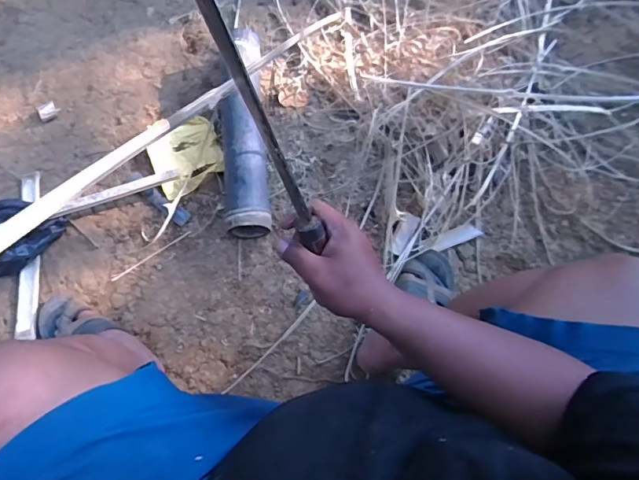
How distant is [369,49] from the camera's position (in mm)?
1108

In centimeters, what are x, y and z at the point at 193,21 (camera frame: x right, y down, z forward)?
(-32.8, -56.5, 112.5)

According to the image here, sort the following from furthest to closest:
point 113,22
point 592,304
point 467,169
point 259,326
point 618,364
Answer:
point 113,22 → point 467,169 → point 259,326 → point 592,304 → point 618,364

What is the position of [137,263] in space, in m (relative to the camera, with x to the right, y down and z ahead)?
(-0.389, 0.050, 0.921)

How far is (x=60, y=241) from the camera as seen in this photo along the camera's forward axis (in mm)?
937

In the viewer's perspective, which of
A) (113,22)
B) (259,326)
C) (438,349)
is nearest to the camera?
(438,349)

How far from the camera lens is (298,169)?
102.1 cm

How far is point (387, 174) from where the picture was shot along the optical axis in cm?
101.1

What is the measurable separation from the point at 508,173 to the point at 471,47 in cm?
34.5

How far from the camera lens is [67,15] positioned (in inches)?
44.67

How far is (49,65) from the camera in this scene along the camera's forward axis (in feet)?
3.50

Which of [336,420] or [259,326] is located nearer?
[336,420]

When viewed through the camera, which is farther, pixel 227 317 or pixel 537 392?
pixel 227 317

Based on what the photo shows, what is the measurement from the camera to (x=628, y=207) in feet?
3.54

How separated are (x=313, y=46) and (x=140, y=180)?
550mm

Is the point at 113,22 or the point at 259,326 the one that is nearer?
the point at 259,326

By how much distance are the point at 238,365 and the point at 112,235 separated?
39.0 cm

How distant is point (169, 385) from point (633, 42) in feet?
5.12

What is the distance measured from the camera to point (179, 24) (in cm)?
111.0

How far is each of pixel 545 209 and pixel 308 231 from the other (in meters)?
0.81

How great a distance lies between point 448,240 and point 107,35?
0.99 m

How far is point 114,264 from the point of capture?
0.91 metres

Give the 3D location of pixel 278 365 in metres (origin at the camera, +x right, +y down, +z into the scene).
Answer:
(-0.083, 0.249, 0.870)
